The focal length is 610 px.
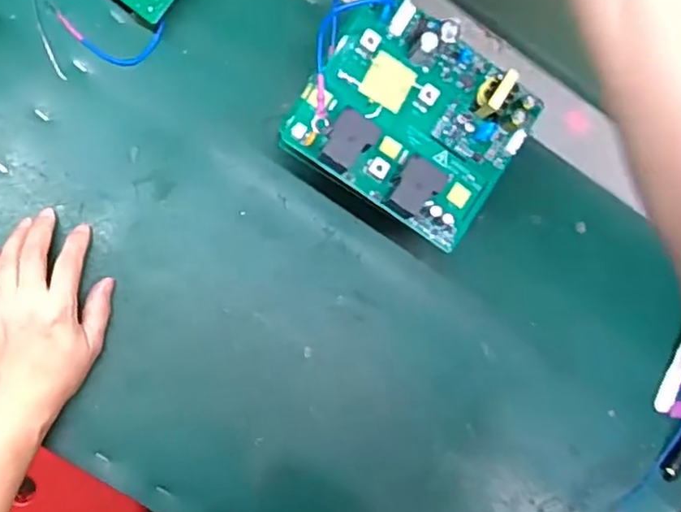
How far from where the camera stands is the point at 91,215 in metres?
0.418

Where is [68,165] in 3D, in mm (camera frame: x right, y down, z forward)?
(-194, -65, 422)

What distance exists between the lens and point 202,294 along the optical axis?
17.18 inches

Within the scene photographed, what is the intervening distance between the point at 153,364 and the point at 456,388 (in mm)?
234

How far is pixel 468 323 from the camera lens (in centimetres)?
48.3

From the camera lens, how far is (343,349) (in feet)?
1.500

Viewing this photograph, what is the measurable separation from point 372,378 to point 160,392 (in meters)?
0.161

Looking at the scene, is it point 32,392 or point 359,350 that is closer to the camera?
point 32,392

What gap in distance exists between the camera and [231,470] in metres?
0.429

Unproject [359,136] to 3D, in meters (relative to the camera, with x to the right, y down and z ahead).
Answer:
(0.010, -0.069, 0.376)

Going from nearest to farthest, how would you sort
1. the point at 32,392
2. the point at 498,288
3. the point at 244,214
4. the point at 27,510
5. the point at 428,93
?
the point at 32,392
the point at 428,93
the point at 244,214
the point at 498,288
the point at 27,510

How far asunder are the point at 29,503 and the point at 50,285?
0.398 metres

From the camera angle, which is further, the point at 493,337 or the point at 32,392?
the point at 493,337

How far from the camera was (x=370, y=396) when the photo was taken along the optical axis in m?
0.460

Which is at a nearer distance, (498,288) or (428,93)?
(428,93)

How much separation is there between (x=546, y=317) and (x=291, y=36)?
0.292m

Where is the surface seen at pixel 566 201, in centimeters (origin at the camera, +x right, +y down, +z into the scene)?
(17.3, -4.0, 50.7)

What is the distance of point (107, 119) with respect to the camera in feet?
1.416

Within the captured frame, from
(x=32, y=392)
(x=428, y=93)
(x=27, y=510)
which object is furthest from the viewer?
(x=27, y=510)

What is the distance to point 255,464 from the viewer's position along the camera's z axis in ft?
1.422

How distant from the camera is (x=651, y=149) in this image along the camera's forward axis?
312mm

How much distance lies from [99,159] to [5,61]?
0.091 m

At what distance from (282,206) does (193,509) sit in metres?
0.232
